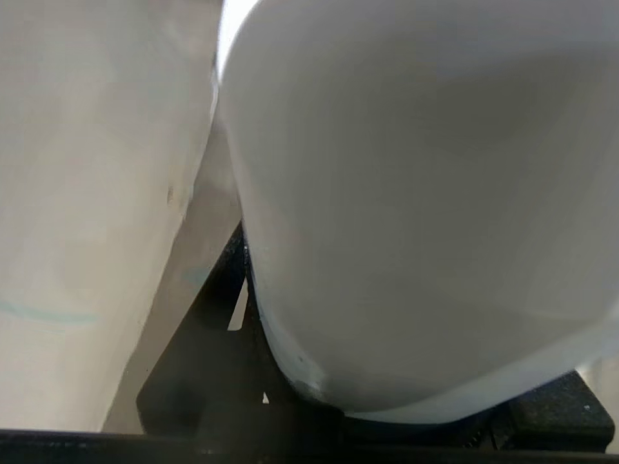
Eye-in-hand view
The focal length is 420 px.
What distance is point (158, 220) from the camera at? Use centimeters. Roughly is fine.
34
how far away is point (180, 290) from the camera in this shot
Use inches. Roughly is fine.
14
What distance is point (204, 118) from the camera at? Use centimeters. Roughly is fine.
38
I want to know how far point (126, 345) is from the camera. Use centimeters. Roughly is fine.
33
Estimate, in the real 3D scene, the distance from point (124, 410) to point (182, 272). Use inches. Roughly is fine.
5
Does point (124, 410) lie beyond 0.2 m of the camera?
Yes.
